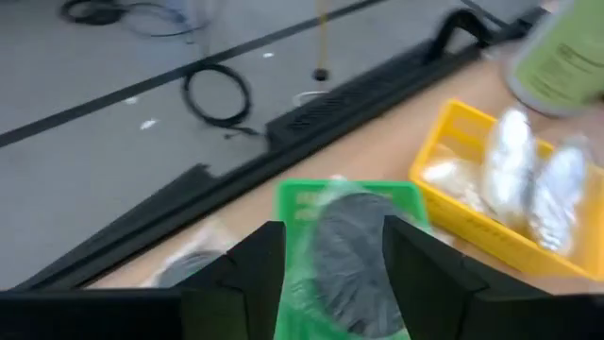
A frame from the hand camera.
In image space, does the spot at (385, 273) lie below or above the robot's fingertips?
The spot at (385, 273) appears below the robot's fingertips in the photo.

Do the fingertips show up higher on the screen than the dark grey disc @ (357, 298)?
Yes.

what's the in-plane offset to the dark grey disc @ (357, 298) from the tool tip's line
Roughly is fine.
Move 2 centimetres to the right and 9 centimetres down.

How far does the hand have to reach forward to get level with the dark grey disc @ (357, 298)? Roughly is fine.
About 6 centimetres along the axis.

